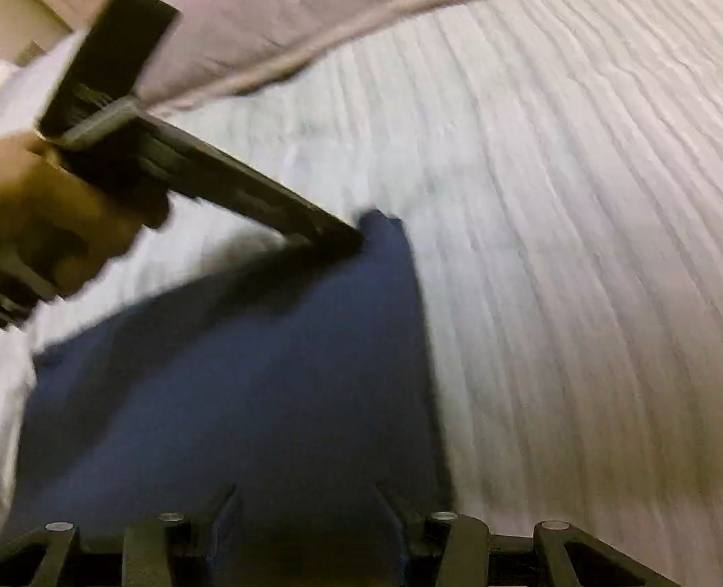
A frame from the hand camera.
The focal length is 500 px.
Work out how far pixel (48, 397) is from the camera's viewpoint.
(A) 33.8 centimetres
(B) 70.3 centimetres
A

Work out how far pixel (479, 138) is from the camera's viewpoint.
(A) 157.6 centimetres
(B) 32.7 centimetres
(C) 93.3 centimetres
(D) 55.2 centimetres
B

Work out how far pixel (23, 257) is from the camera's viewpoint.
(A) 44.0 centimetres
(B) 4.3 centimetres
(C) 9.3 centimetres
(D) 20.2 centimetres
D

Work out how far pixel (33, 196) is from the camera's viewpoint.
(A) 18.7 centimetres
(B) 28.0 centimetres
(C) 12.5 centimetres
A

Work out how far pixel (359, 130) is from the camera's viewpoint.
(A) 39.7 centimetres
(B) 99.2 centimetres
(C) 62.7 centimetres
A

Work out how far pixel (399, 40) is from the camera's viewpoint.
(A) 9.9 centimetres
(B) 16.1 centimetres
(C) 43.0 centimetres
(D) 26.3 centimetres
C

